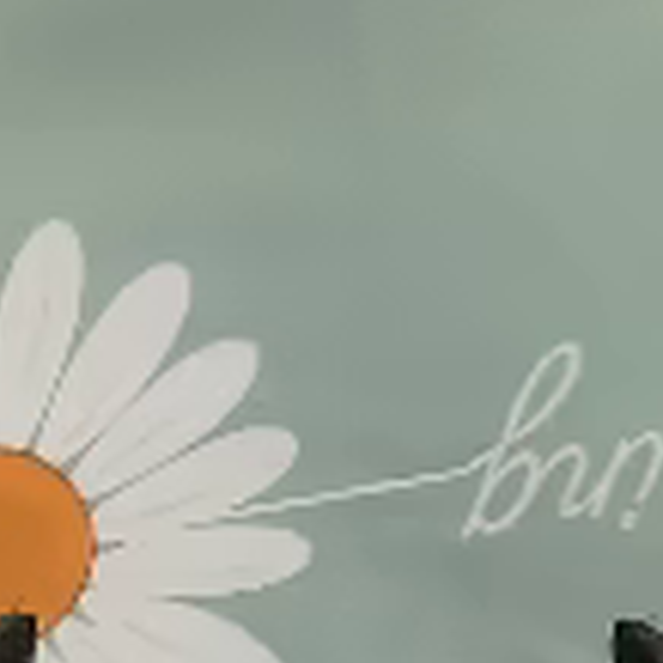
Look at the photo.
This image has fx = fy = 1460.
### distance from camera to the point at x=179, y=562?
27.0 cm

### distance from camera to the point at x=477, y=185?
28.9 cm

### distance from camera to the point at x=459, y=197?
28.8 cm

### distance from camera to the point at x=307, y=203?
27.6 cm

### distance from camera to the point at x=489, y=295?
29.1 cm

